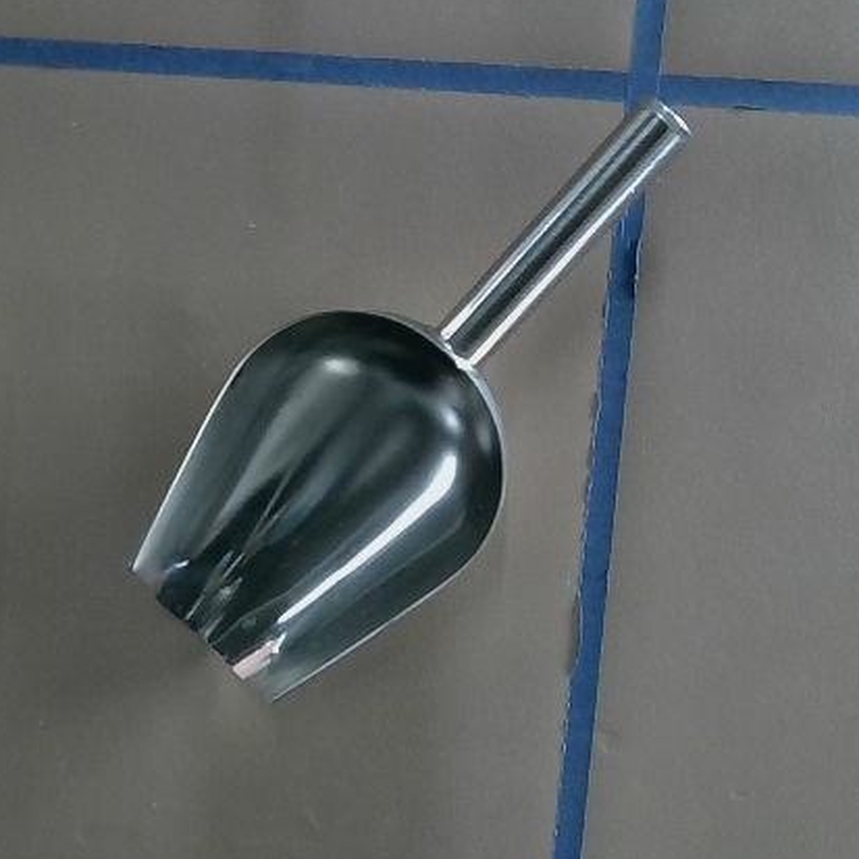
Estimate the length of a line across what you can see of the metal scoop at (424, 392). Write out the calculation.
True size: about 23.2 cm
Edge pixels: (192, 624), (688, 129)
Size in the image = sqrt((688 - 192)^2 + (624 - 129)^2) = 701 px
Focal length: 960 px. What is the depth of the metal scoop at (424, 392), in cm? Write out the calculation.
Distance = focal length * true size / size in the image = 960 * 23.2 / 701 = 31.8 cm
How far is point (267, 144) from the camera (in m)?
0.344
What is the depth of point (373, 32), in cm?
33.8
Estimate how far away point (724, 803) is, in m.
0.343
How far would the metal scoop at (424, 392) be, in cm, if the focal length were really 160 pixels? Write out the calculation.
Distance = focal length * true size / size in the image = 160 * 23.2 / 701 = 5.3 cm
